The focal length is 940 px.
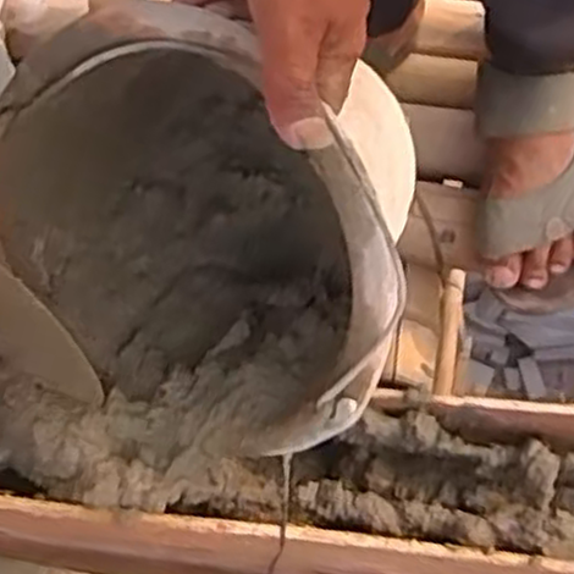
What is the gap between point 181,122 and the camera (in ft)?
1.990

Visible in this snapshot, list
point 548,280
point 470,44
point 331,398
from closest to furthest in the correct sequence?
1. point 331,398
2. point 548,280
3. point 470,44

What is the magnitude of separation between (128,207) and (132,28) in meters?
0.176

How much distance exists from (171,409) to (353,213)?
19.7cm

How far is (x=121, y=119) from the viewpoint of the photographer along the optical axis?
0.589 m

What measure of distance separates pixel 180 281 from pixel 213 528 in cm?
16.2

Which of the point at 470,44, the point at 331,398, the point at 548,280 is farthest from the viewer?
the point at 470,44

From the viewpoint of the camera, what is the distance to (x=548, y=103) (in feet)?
2.128

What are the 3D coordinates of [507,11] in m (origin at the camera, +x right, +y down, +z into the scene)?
(0.133, -0.166, 0.577)

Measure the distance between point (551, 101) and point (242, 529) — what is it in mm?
354

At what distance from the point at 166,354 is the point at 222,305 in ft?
0.165

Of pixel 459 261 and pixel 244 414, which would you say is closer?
pixel 244 414

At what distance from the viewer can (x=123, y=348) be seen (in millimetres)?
591

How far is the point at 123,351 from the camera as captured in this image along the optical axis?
59.0 centimetres

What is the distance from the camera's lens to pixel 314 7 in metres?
0.373

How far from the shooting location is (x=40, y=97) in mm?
491

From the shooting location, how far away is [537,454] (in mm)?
581

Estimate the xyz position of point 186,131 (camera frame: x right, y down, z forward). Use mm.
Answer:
(-65, -100, 608)

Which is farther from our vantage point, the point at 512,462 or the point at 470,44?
the point at 470,44

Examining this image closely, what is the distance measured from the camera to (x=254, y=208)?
58.4cm

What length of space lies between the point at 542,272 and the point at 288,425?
24.5cm

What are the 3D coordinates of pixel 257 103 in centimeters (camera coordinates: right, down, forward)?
(-1.9, -11.4, 58.7)

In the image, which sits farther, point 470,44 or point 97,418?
point 470,44
